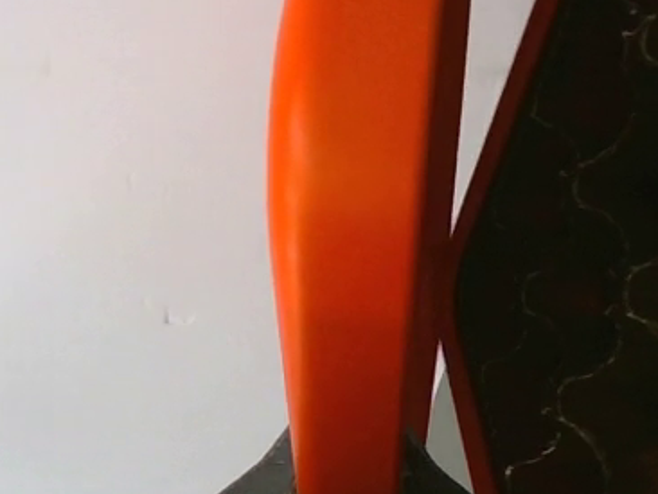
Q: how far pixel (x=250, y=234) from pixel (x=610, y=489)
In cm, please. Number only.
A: 25.2
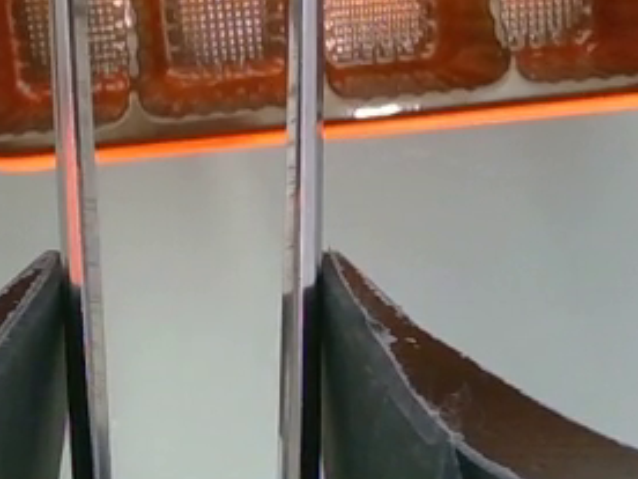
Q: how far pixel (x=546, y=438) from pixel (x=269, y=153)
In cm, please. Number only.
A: 18.3
